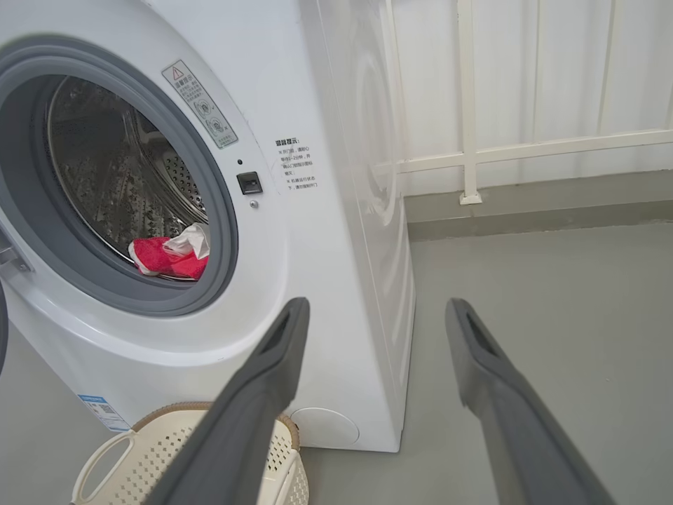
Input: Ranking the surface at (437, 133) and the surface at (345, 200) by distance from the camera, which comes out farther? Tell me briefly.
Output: It's the surface at (437, 133).
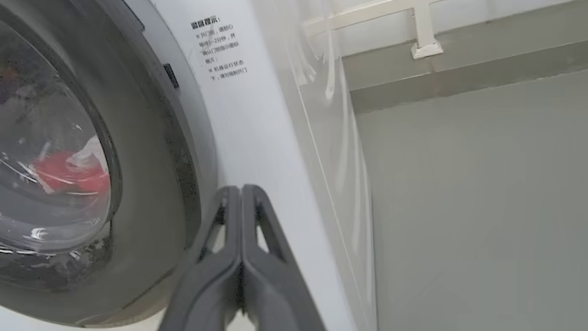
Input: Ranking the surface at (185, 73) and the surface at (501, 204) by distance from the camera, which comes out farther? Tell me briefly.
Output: It's the surface at (501, 204).
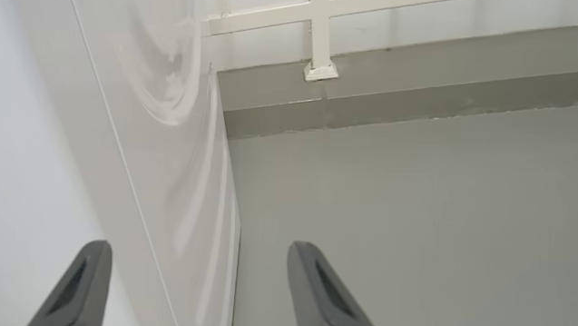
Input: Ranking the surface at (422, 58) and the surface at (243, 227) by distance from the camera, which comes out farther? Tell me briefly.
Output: It's the surface at (422, 58).
